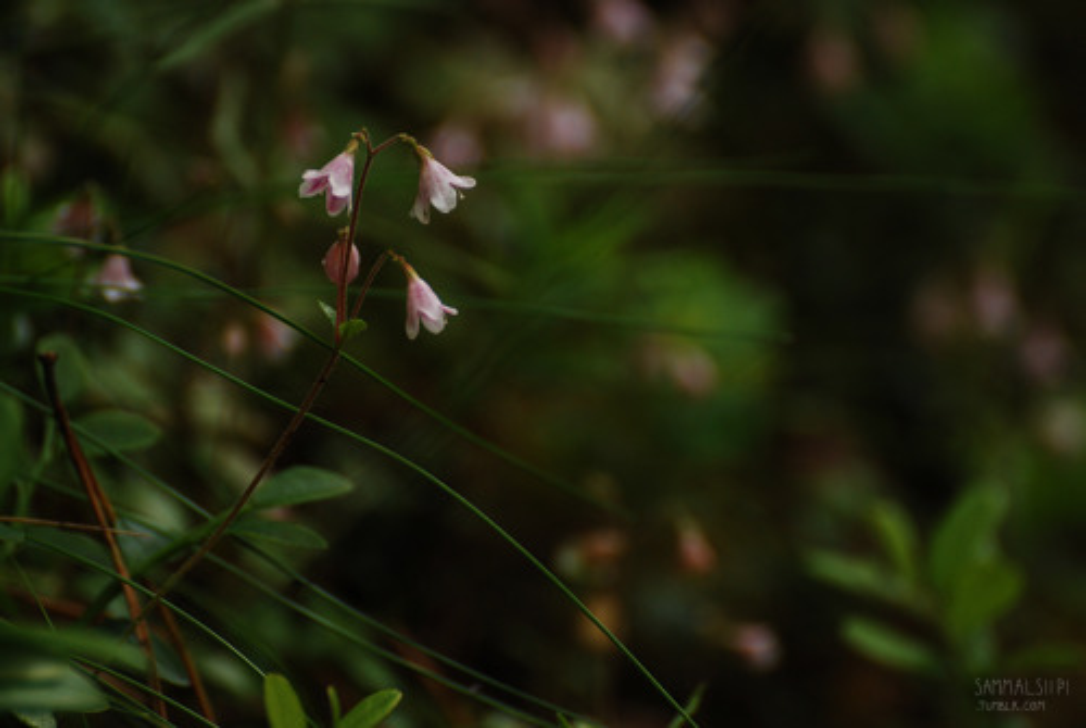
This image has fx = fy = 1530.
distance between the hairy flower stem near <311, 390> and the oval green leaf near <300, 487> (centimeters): 2.2
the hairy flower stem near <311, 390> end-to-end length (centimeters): 7.5
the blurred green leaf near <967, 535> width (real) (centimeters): 1.1
